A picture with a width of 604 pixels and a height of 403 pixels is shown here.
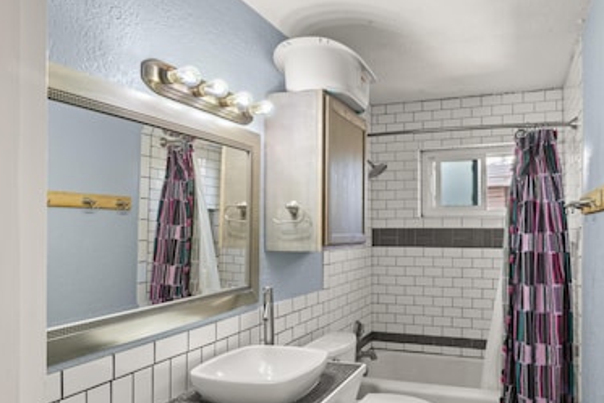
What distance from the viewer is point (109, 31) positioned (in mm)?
1576

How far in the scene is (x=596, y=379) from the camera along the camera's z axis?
173 centimetres

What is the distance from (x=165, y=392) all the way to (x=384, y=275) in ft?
7.61

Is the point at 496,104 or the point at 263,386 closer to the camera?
the point at 263,386

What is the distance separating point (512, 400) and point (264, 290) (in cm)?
167

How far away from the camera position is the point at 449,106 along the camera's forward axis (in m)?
3.47

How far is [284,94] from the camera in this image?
2272mm

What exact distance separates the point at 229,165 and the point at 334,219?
57cm

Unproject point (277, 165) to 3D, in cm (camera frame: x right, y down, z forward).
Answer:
(-10, -17, 226)

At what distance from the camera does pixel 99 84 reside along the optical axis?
1.53 meters

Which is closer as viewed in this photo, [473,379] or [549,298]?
[549,298]

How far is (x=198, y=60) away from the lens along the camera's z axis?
1928 mm

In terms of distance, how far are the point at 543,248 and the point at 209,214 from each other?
1860 millimetres

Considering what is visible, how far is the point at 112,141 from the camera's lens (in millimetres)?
1585

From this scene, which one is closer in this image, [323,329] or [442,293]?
[323,329]

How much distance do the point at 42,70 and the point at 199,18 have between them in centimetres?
152

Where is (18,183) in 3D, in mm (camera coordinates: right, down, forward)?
(-264, -14, 490)

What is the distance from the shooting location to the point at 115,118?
5.25ft

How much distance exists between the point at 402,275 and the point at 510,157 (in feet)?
4.27

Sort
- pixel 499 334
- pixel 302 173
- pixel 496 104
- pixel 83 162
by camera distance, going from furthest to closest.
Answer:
pixel 496 104 → pixel 499 334 → pixel 302 173 → pixel 83 162

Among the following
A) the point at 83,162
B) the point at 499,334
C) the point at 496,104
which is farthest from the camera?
the point at 496,104

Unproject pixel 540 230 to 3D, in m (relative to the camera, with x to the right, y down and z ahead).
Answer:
(1.42, 0.17, 2.42)

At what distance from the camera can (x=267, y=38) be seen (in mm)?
2330
